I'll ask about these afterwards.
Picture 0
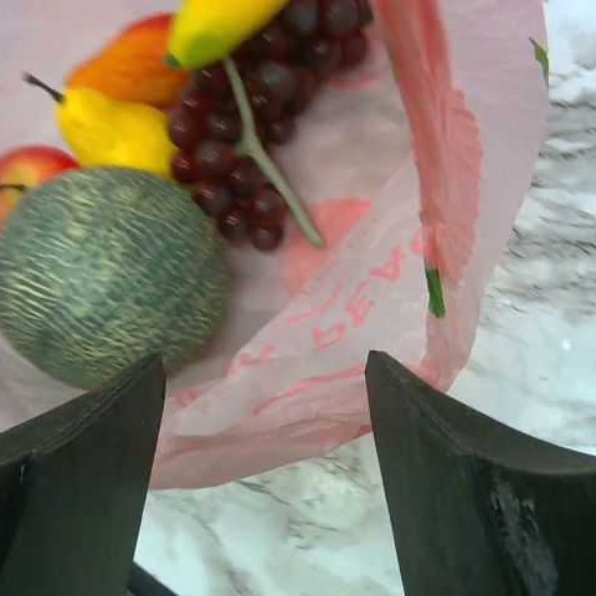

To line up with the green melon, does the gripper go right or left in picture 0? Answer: left
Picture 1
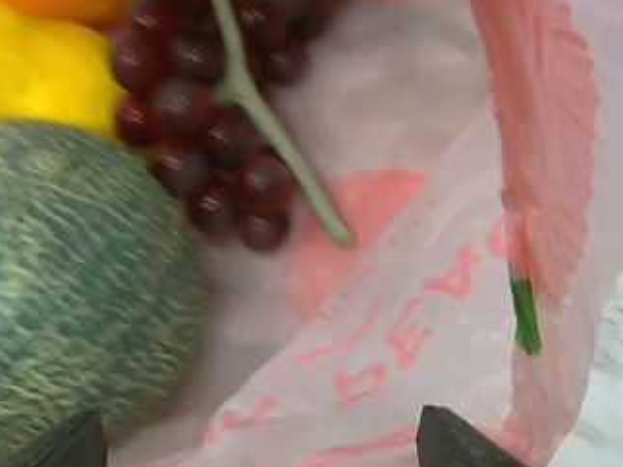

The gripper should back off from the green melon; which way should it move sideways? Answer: right
